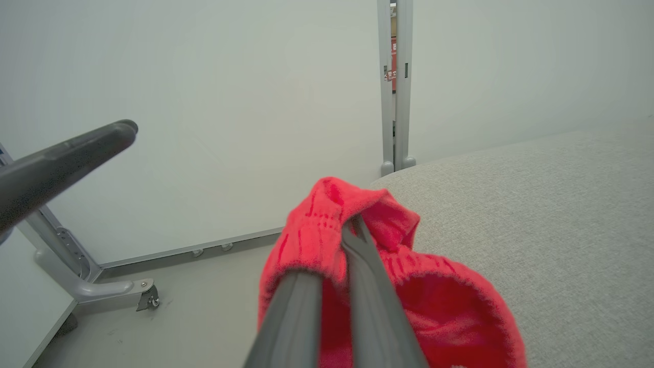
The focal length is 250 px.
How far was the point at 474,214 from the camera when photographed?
1.034 feet

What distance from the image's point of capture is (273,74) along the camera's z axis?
59.0 centimetres

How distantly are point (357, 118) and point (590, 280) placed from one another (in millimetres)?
550

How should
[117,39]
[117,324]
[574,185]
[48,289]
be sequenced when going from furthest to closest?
1. [117,324]
2. [48,289]
3. [117,39]
4. [574,185]

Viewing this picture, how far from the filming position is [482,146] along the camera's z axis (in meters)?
0.767

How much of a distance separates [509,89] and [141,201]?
1075 mm

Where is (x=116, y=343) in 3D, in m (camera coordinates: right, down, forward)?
(-0.537, 0.409, 0.612)

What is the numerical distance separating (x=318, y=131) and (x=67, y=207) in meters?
0.719

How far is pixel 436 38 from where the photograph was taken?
60.2 centimetres

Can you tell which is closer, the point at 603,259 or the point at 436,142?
the point at 603,259

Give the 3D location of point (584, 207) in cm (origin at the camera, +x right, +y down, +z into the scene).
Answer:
(30.2, 2.8, 28.2)

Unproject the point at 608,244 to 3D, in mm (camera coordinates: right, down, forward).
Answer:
(282, 60, 237)

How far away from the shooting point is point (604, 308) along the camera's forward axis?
0.630 feet

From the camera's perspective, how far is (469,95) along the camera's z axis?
2.241 feet

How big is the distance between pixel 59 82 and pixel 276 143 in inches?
19.35

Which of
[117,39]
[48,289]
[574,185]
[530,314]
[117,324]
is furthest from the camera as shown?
[117,324]

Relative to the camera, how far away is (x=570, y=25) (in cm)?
62.3

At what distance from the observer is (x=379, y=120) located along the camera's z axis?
68.4 cm

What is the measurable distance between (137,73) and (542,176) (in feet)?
2.579

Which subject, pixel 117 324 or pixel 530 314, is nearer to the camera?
pixel 530 314

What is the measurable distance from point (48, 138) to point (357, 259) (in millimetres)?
850

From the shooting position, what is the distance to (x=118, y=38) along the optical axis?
502 mm
